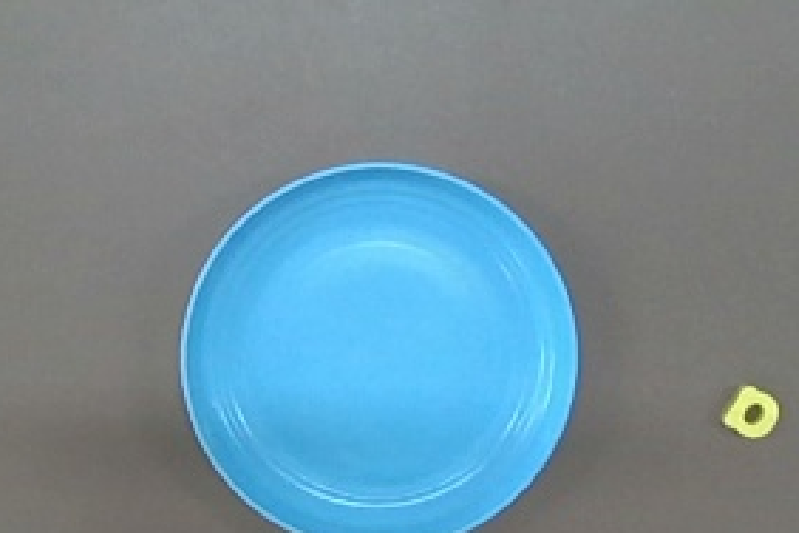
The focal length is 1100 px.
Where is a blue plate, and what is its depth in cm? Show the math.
Location: (381, 344)
Edge pixels: (240, 496), (517, 219)
Span in the image = sqrt((517 - 240)**2 + (496 - 219)**2) = 392 px
Physical span ~ 19.6 cm
Depth = focal length * physical span / span in the image = 1100 * 19.6 / 392 = 55.0 cm
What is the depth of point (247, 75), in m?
0.546
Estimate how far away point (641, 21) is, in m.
0.536
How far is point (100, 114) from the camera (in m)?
0.551
